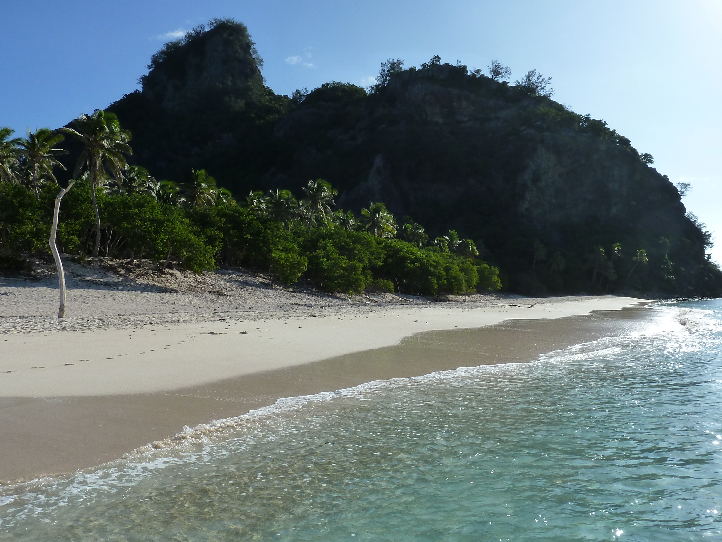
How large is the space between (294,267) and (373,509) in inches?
1357

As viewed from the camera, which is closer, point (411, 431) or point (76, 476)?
point (76, 476)

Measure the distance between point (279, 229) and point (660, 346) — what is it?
101ft

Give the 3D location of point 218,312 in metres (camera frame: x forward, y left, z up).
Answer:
(24.10, 6.67, -1.94)

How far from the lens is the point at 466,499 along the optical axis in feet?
16.8

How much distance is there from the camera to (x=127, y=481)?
5.29 metres

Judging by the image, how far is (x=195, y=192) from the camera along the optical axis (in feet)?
164

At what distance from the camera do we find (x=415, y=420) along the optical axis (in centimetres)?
773

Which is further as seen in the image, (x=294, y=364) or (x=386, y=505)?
(x=294, y=364)

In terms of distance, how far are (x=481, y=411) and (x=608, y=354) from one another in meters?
9.13

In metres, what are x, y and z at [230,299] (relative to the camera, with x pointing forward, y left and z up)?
(31.69, 8.04, -1.71)

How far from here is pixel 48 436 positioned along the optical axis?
622 cm

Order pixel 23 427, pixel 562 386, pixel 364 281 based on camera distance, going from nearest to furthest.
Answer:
pixel 23 427 → pixel 562 386 → pixel 364 281

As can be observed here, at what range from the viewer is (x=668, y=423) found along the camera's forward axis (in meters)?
8.01

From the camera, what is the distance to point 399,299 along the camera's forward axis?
155 ft

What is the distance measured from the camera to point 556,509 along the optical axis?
16.3 ft

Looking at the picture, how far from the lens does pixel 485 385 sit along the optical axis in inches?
403

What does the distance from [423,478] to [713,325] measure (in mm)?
31006

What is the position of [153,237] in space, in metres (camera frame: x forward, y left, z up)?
(32.03, 13.04, 2.11)

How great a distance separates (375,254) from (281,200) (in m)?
11.6

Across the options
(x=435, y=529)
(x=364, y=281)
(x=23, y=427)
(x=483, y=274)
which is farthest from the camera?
(x=483, y=274)

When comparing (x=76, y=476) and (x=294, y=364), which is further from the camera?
(x=294, y=364)

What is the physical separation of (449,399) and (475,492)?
148 inches
